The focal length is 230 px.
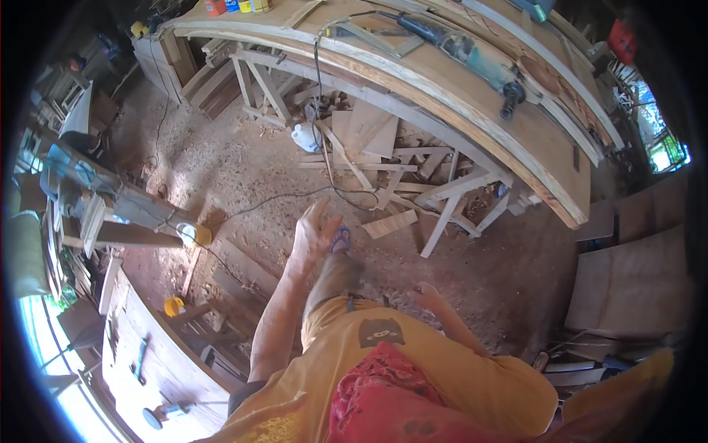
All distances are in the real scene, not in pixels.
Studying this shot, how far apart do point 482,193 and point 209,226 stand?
6.459ft

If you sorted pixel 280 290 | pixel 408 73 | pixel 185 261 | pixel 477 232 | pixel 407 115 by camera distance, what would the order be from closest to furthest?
pixel 280 290, pixel 408 73, pixel 407 115, pixel 477 232, pixel 185 261

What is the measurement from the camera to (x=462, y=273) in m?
1.367

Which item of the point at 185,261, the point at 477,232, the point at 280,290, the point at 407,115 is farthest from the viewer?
the point at 185,261

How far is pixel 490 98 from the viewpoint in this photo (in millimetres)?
467

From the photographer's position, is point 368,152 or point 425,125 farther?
point 368,152

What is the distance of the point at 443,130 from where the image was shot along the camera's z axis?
719 mm

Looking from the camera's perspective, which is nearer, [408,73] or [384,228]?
[408,73]

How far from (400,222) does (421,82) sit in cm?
98.3

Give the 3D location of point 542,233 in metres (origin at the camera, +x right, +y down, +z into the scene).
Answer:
(1.620, 0.098, 1.473)

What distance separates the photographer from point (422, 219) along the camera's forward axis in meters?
1.404

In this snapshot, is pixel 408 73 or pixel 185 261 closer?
pixel 408 73

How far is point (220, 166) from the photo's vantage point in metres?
1.411

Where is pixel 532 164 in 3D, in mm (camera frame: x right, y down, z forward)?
(475, -156, 457)

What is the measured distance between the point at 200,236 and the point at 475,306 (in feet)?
6.233

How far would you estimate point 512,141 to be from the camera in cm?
45.6

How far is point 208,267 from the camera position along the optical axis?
4.476ft

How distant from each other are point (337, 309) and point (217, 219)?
1226 millimetres

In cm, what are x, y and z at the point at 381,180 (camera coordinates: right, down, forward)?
(16.6, -26.7, 143.2)

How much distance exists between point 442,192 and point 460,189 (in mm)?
141

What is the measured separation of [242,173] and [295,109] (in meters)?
0.609

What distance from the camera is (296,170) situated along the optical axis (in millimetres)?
1435

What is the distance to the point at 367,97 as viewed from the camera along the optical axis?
76.6 cm
